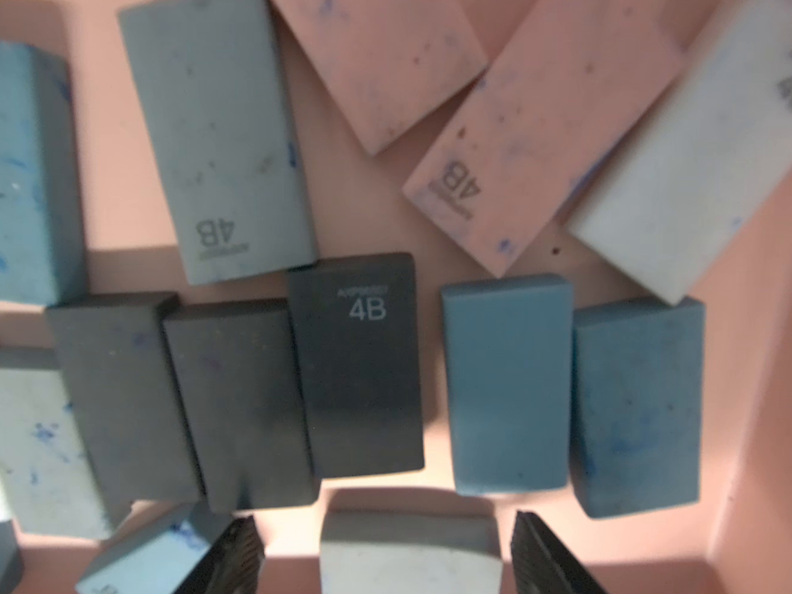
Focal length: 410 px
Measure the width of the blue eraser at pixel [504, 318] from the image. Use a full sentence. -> The blue eraser at pixel [504, 318] measures 0.025 m across.
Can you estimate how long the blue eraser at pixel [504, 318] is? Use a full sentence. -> The span of the blue eraser at pixel [504, 318] along its longest direction is 0.046 m.
